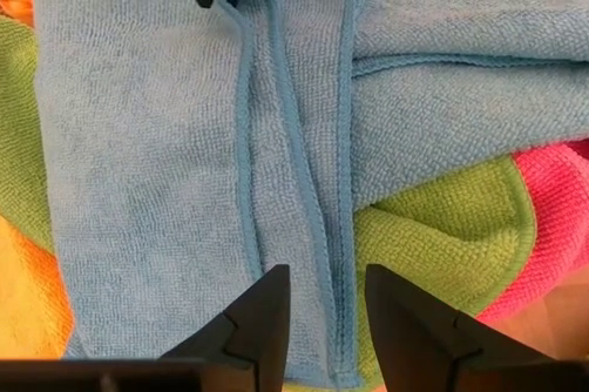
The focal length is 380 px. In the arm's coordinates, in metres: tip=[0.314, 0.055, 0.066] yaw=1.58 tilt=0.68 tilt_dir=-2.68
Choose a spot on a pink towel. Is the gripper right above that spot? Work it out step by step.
Pink towel: pixel (580, 175)
Where the gripper would land: (351, 283)
Error right in the picture ≈ 0.076 m
Error up in the picture ≈ 0.034 m
Picture right, in the arm's axes = (cos(yaw), sin(yaw)) = (cos(1.58), sin(1.58)) = (-0.009, 1.000)
Picture up, in the arm's axes = (-sin(yaw), cos(yaw)) = (-1.000, -0.009)
Move = error right · picture right + error up · picture up = 0.076 · (-0.009, 1.000) + 0.034 · (-1.000, -0.009) = (-0.035, 0.076) m
New position = tip + move = (0.314, 0.055) + (-0.035, 0.076) = (0.279, 0.131) m
Distance to move = √((-0.035)² + 0.076²) = 0.084 m
Lined up (within 0.02 m)? 0.084 ≥ 0.02, so no
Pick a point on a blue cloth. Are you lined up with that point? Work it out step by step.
Blue cloth: pixel (242, 121)
Where the gripper would land: (351, 283)
Error right in the picture ≈ -0.034 m
Error up in the picture ≈ 0.059 m
Picture right, in the arm's axes = (cos(yaw), sin(yaw)) = (cos(1.58), sin(1.58)) = (-0.009, 1.000)
Picture up, in the arm's axes = (-sin(yaw), cos(yaw)) = (-1.000, -0.009)
Move = error right · picture right + error up · picture up = -0.034 · (-0.009, 1.000) + 0.059 · (-1.000, -0.009) = (-0.059, -0.035) m
New position = tip + move = (0.314, 0.055) + (-0.059, -0.035) = (0.255, 0.020) m
Distance to move = √((-0.059)² + (-0.035)²) = 0.069 m
Lined up (within 0.02 m)? 0.069 ≥ 0.02, so no
